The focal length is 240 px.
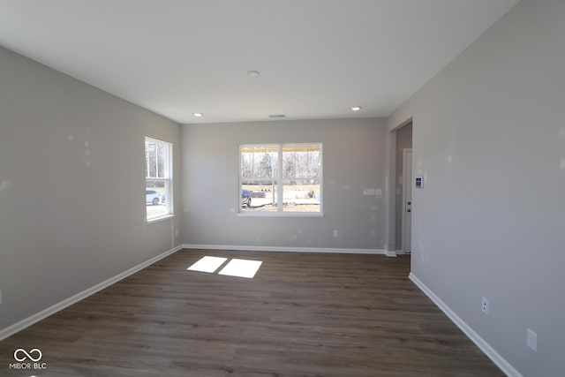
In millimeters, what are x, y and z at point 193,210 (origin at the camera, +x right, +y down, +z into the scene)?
(-1835, 457, 4961)

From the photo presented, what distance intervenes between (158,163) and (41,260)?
2.33 meters

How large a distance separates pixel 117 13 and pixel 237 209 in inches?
142

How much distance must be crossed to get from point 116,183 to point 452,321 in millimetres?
4299

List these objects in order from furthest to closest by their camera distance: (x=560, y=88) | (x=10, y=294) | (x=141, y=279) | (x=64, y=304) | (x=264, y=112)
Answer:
(x=264, y=112) > (x=141, y=279) > (x=64, y=304) > (x=10, y=294) > (x=560, y=88)

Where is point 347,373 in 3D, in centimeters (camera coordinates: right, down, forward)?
(47, 133, 172)

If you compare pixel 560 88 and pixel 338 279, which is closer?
pixel 560 88

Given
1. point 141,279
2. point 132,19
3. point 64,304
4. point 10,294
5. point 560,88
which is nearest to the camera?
point 560,88

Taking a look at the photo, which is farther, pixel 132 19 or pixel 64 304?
pixel 64 304

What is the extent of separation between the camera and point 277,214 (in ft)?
15.9

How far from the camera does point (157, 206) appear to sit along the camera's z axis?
4.41m

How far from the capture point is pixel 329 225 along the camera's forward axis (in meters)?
4.67

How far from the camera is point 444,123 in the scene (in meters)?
2.51

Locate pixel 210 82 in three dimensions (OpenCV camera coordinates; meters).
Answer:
(-0.86, -1.27, 2.87)

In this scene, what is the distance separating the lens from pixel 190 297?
287 cm

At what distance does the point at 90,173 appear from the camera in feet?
9.59

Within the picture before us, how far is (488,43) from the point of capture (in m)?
1.89

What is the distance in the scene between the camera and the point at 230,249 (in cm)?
489

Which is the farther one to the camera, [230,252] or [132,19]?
[230,252]

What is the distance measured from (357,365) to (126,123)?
402 cm

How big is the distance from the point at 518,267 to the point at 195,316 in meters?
2.75

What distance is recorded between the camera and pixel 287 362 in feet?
6.02

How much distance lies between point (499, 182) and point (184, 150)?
4.85 metres
